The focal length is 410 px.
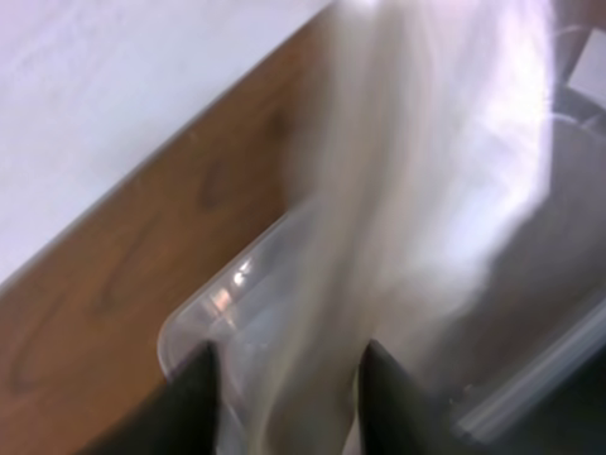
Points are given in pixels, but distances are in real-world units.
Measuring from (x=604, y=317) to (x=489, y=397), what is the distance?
0.079 m

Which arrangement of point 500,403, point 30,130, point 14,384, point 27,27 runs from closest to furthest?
point 500,403 < point 27,27 < point 30,130 < point 14,384

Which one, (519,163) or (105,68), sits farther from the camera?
(105,68)

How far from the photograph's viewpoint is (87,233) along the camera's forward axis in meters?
0.410

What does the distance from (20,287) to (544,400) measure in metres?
0.470

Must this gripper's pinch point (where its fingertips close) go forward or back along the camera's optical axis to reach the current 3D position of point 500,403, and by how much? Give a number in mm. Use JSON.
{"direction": "forward", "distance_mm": 140}

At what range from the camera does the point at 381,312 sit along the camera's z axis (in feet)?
0.893

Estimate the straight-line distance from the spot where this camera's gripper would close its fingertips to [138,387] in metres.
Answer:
0.285

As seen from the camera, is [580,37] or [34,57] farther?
[34,57]

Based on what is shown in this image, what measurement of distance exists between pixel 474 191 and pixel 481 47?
0.106 m

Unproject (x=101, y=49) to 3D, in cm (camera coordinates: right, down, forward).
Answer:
(-15.6, -13.8, 30.8)

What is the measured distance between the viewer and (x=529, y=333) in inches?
9.68

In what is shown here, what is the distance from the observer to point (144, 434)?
0.194 ft

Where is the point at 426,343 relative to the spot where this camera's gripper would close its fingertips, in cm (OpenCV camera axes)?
(8.1, 3.8, 16.4)

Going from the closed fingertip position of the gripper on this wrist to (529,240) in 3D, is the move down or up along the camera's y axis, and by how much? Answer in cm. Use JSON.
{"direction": "up", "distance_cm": 2.6}

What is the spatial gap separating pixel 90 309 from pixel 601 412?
394mm

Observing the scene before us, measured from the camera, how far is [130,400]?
327 millimetres

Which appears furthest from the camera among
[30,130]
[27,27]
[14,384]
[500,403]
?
[14,384]

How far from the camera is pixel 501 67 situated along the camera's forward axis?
29.2 centimetres

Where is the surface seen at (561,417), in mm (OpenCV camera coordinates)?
(146, 108, 237)

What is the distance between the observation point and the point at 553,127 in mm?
290

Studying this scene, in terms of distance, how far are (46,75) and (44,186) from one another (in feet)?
0.339

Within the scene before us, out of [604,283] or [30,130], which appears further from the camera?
[30,130]

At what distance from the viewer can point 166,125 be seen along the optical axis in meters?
0.389

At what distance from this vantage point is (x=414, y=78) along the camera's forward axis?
1.019 ft

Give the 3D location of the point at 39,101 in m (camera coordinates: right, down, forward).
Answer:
(-0.203, -0.097, 0.304)

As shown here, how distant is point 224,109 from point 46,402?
0.317m
